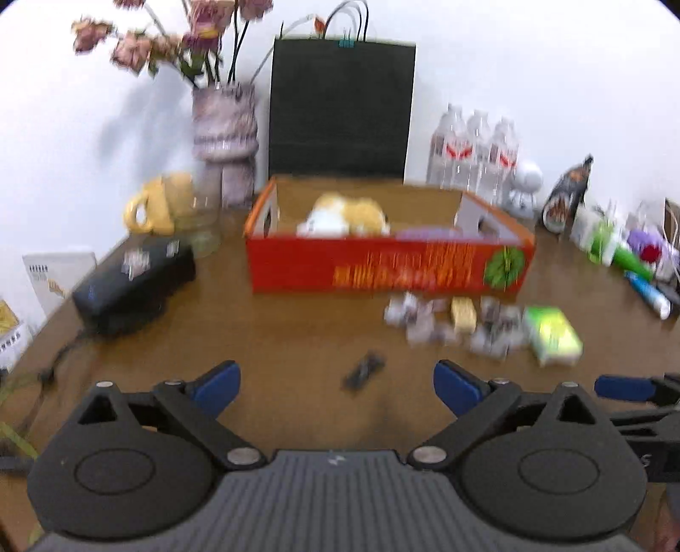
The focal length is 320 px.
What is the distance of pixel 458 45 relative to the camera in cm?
51.0

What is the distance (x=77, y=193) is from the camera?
25.21 inches

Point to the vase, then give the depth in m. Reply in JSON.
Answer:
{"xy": [225, 140], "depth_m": 0.518}

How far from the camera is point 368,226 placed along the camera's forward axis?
434 millimetres

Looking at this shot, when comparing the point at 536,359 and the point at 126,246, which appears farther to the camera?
the point at 126,246

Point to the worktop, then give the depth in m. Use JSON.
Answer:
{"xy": [298, 323], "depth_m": 0.301}

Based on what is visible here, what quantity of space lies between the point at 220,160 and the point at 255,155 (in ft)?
0.35

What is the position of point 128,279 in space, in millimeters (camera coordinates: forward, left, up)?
(269, 211, 6)

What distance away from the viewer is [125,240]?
44.5 cm

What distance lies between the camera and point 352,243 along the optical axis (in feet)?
1.01

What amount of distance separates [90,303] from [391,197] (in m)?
0.46

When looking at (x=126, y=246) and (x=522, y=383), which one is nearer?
(x=522, y=383)

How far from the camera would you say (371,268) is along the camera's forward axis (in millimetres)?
325

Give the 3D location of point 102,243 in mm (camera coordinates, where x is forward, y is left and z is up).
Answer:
(727, 683, 122)

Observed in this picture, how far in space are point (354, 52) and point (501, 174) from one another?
0.43m

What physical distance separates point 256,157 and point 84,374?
1.808 feet

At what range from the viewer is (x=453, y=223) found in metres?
0.54

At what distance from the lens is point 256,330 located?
0.949ft

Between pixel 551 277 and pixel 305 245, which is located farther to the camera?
pixel 551 277
